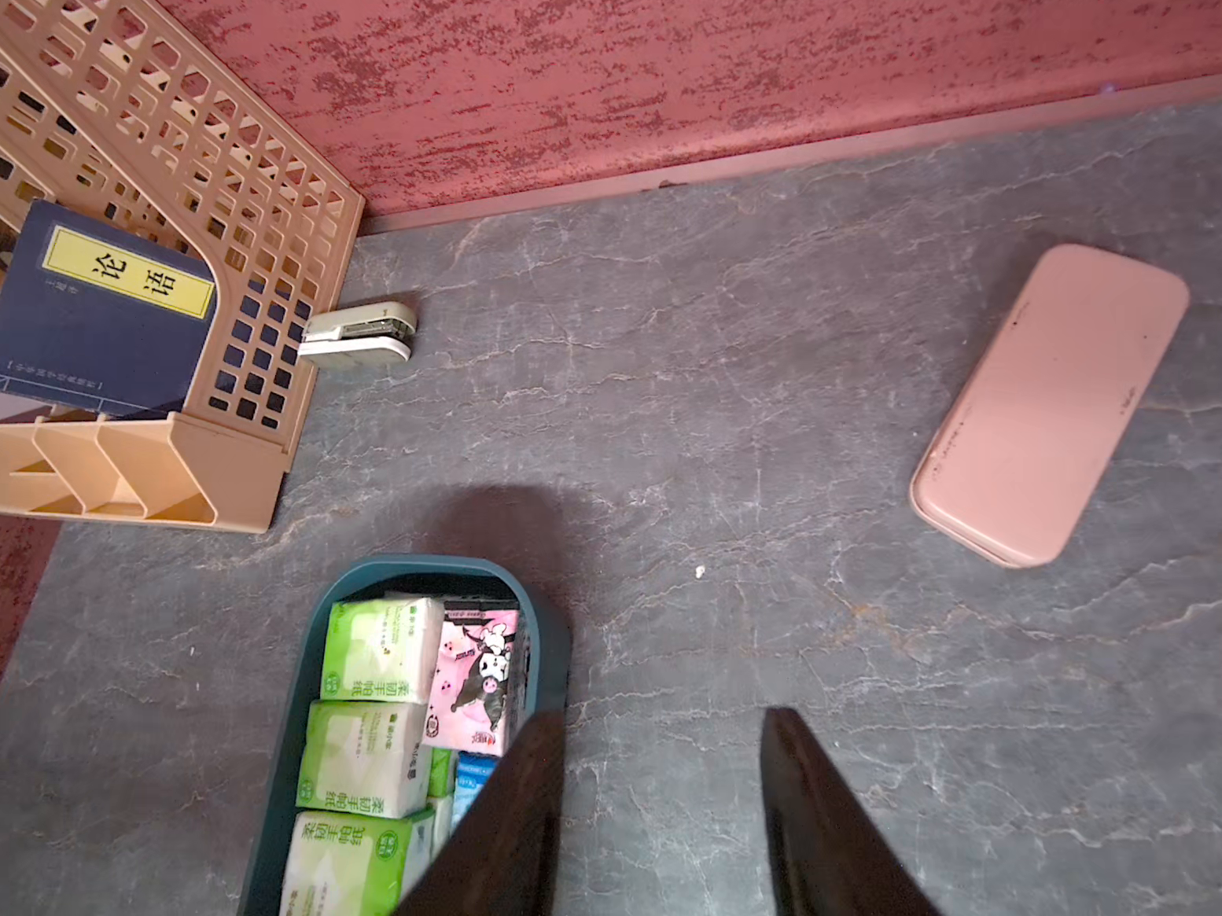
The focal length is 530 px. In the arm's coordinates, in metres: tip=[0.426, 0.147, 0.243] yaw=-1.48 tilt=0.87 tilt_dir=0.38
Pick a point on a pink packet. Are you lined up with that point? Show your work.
Pink packet: at (472, 675)
Spot straight below the gripper: (783, 685)
Error right in the picture ≈ -0.159 m
Error up in the picture ≈ 0.003 m
Picture right, in the arm's axes = (cos(yaw), sin(yaw)) = (cos(-1.48), sin(-1.48)) = (0.091, -0.996)
Picture up, in the arm's axes = (-sin(yaw), cos(yaw)) = (0.996, 0.091)
Move = error right · picture right + error up · picture up = -0.159 · (0.091, -0.996) + 0.003 · (0.996, 0.091) = (-0.011, 0.159) m
New position = tip + move = (0.426, 0.147) + (-0.011, 0.159) = (0.415, 0.306) m
Length of the move = √((-0.011)² + 0.159²) = 0.159 m
Lined up (within 0.02 m)? 0.159 ≥ 0.02, so no
